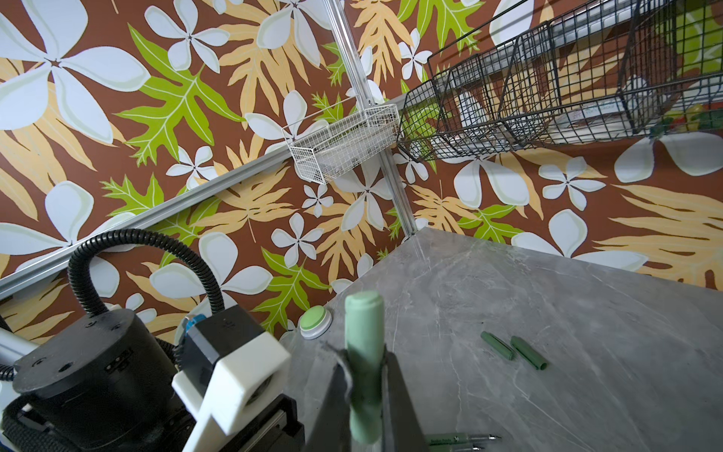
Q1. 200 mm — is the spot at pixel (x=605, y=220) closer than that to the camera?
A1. No

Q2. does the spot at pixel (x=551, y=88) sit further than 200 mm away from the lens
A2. Yes

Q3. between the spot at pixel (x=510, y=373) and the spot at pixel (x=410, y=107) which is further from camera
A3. The spot at pixel (x=410, y=107)

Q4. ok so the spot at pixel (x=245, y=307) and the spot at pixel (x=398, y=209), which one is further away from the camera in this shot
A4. The spot at pixel (x=398, y=209)

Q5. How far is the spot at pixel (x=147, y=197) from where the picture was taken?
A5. 553 mm

